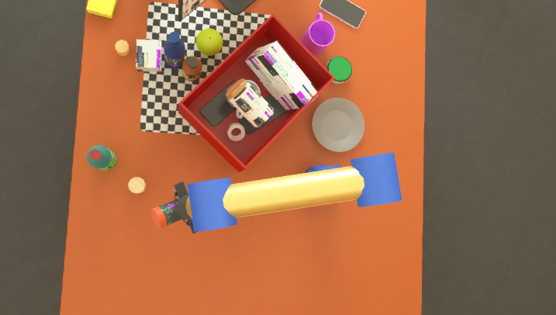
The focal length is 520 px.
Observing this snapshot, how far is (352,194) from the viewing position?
105.4cm

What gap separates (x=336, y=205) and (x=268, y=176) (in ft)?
0.79

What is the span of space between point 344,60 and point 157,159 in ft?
2.20

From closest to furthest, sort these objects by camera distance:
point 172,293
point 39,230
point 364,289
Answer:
point 172,293 < point 364,289 < point 39,230

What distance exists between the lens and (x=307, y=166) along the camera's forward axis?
1.66 metres

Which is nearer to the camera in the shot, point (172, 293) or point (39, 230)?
point (172, 293)

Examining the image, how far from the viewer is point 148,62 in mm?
1537

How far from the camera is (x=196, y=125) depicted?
1500mm

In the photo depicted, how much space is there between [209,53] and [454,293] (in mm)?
1611

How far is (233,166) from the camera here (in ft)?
5.26

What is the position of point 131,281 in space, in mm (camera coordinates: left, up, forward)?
(430, -363, 1528)

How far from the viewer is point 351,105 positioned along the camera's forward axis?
1.68 metres

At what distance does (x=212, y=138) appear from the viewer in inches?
57.91

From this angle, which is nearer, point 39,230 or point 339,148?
point 339,148

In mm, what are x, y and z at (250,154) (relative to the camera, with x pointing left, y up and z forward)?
(85, 9, 1621)

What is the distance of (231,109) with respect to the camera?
1612 mm

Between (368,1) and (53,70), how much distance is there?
4.278 ft
